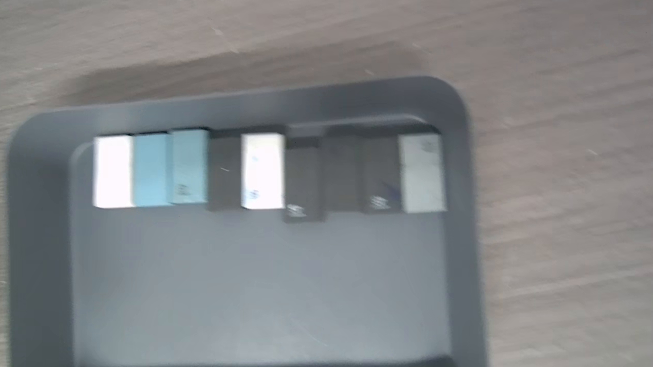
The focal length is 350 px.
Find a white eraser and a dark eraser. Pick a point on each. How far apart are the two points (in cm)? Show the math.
White eraser: at (114, 148), depth ≈ 23.1 cm
Dark eraser: at (381, 150), depth ≈ 21.7 cm
Gap in the image plane ≈ 17.6 cm
Depth gap = 23.1 − 21.7 = 1.4 cm
Total distance = √(gap in the image plane² + depth gap²) = √(17.6² + 1.4²) = 17.7 cm
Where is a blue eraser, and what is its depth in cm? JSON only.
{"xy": [148, 143], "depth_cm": 22.9}
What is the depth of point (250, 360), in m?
0.226
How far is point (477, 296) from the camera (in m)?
0.193
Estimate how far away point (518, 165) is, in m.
0.218
